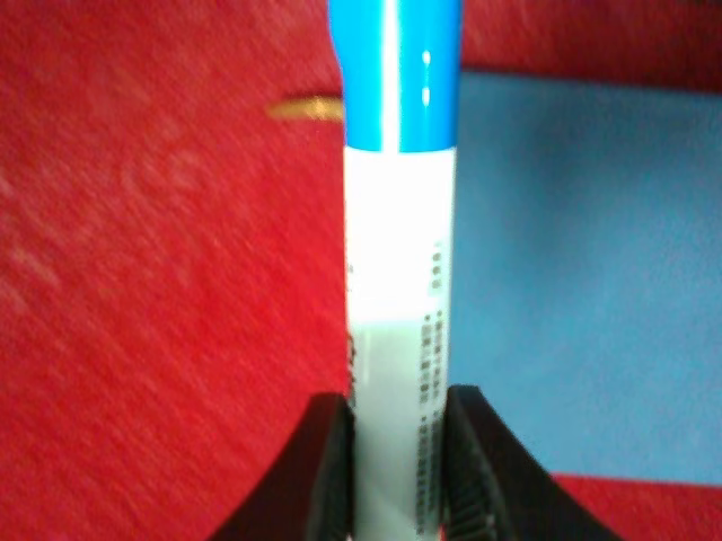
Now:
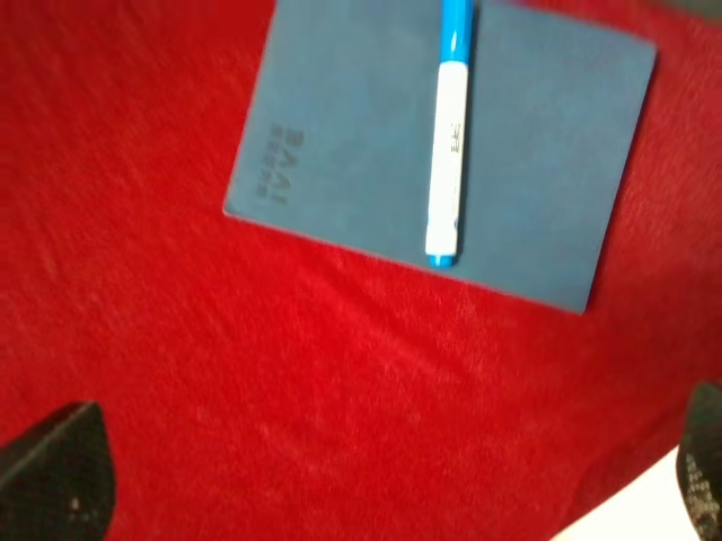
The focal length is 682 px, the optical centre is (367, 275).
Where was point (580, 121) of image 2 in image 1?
out of view
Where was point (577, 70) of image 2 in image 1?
out of view
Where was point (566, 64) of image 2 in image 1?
out of view
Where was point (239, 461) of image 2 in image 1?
out of view
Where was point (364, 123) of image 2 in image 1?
[543, 314]
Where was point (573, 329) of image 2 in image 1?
out of view
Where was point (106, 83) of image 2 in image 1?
[132, 295]
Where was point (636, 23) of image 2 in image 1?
out of view
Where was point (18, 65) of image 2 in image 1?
out of view
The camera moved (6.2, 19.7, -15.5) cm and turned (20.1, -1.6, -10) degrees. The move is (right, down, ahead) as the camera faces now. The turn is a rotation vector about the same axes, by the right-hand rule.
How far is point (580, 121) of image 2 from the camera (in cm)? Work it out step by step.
In image 1: out of view, so can't triangulate
Estimated depth: about 38.3 cm
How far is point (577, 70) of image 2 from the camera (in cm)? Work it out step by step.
In image 1: out of view, so can't triangulate
Estimated depth: about 38.4 cm
